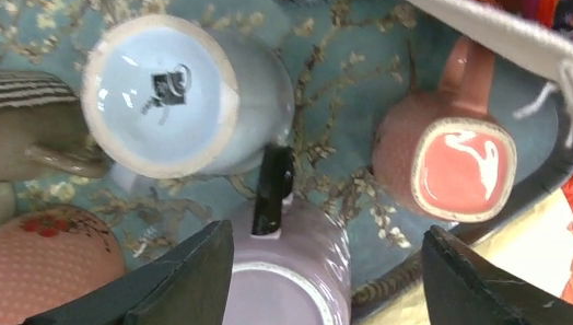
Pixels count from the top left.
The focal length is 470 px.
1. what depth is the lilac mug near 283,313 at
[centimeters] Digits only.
21.5
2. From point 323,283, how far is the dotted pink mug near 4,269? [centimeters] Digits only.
15.8
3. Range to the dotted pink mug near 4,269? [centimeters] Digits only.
24.0
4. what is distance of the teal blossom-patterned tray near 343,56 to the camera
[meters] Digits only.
0.278
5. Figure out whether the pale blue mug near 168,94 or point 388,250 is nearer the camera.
pale blue mug near 168,94
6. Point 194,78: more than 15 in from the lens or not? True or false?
False.
